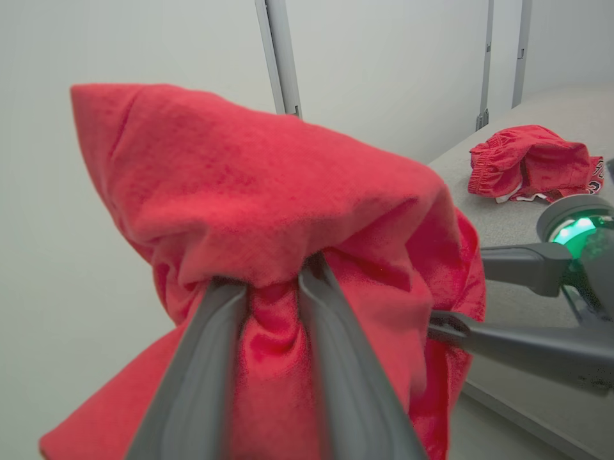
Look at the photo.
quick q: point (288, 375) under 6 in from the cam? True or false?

true

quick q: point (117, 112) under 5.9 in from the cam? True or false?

true

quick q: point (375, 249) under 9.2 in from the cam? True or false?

true

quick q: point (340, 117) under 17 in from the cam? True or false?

false

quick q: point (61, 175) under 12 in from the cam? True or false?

false

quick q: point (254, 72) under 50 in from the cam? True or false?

true

